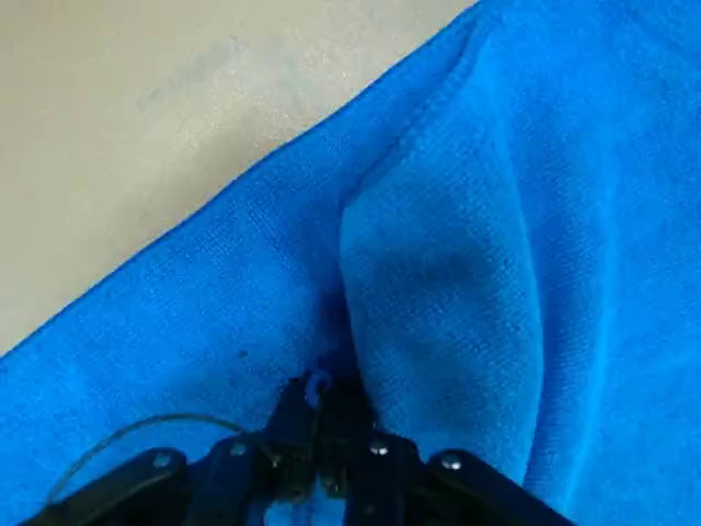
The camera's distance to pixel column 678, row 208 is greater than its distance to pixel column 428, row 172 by 0.9 in.
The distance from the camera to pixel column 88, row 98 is 5.6 in.
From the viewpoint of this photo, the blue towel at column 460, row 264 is 5.7 in away.
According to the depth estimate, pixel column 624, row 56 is 5.7 in from the camera.
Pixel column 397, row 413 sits 6.0 in from the camera.
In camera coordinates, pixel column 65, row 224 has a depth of 5.9 in.
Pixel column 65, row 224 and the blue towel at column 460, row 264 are 5.5 in apart.
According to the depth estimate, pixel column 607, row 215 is 6.2 in from the camera.
